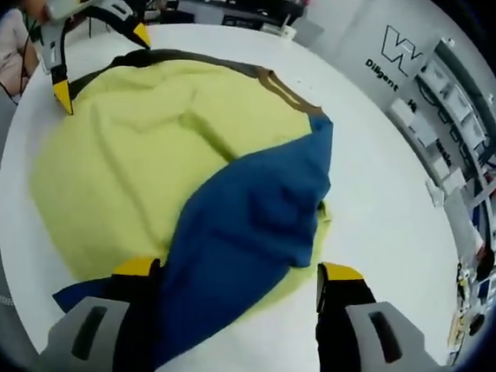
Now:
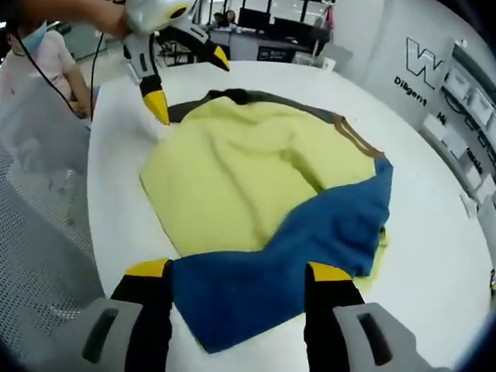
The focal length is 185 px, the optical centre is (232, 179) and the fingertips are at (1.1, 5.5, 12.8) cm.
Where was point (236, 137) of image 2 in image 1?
[124, 109]
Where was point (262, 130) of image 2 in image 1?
[157, 94]
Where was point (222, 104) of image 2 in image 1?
[116, 74]
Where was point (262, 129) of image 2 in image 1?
[157, 93]
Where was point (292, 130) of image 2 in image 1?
[195, 87]
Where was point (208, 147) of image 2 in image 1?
[93, 129]
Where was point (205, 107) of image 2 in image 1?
[97, 81]
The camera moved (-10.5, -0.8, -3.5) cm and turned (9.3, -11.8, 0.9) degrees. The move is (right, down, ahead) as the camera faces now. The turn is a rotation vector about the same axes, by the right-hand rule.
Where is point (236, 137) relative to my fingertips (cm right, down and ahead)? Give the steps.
In image 1: (124, 109)
Lens distortion: too large to triangulate
Depth ≈ 25.8 cm
Right of the camera = (x − centre x) × depth ÷ focal length = (236 − 232) × 25.8 ÷ 185 = 0.6 cm
Down from the camera = (y − centre y) × depth ÷ focal length = (137 − 179) × 25.8 ÷ 185 = -5.9 cm
From the fingertips = (right, down, depth) − fingertips = (0.6, -5.9, 25.8) − (1.1, 5.5, 12.8) = (-0.5, -11.4, 13.0) cm
Is that point where the fingertips would close? no
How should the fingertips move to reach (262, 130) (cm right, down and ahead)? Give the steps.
In image 1: (157, 94)
Lens distortion: too large to triangulate
Depth ≈ 26.9 cm
Right of the camera ≈ 4.5 cm
Down from the camera ≈ -7.3 cm
From the fingertips = (right, down, depth) − fingertips = (4.5, -7.3, 26.9) − (1.1, 5.5, 12.8) = (3.4, -12.8, 14.1) cm
Is that point where the fingertips would close? no
